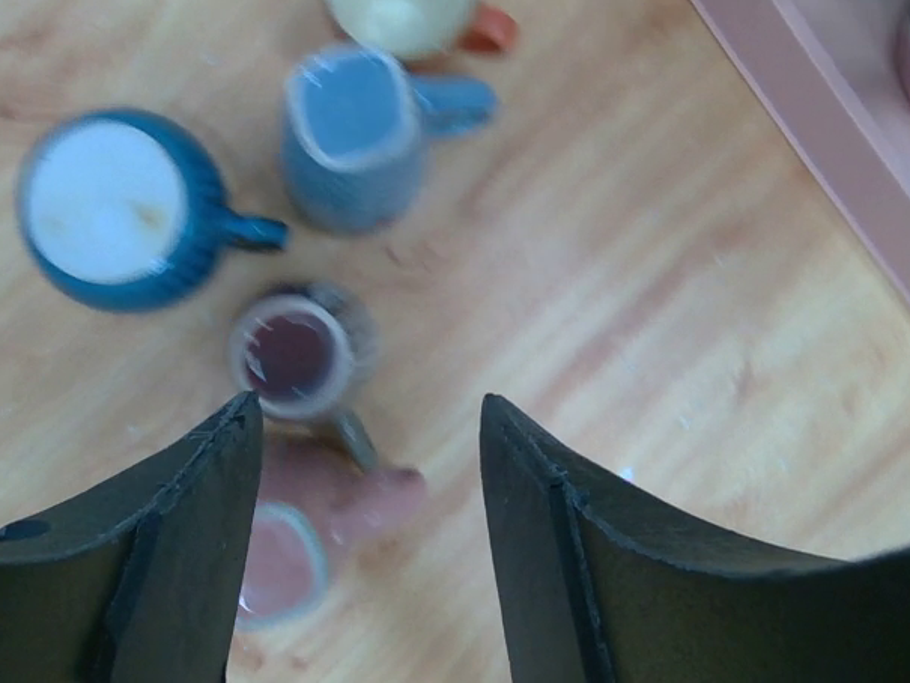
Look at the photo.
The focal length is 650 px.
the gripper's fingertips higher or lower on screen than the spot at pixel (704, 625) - higher
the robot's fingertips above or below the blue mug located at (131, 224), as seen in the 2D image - below
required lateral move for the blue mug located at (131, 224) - left
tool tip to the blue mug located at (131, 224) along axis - 10.8 cm
